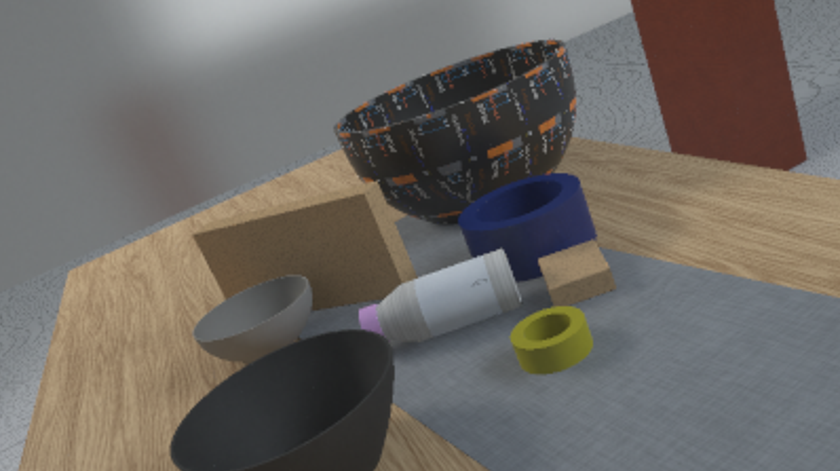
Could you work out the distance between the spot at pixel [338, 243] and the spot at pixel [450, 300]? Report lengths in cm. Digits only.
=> 15.8
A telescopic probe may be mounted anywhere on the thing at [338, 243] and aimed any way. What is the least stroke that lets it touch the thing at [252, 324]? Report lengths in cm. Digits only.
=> 0.7
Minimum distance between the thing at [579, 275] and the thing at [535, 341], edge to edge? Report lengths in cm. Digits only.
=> 3.1
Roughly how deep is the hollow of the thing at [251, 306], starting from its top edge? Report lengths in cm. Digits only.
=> 3.7
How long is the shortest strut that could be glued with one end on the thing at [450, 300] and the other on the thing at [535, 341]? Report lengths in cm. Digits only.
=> 3.9
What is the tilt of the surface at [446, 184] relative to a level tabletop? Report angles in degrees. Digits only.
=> 67
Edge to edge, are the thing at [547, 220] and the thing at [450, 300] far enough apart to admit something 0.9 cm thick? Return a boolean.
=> true
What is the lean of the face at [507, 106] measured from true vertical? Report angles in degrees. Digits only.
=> 3
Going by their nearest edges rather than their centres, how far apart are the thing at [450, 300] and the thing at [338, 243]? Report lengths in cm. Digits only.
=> 6.9
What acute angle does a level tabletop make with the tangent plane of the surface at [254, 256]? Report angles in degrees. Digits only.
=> 90
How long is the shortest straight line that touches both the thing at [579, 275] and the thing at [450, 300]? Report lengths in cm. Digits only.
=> 2.1
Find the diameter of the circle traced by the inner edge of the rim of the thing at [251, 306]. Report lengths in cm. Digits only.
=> 9.9
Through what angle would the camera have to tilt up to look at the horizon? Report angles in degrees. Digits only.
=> 18
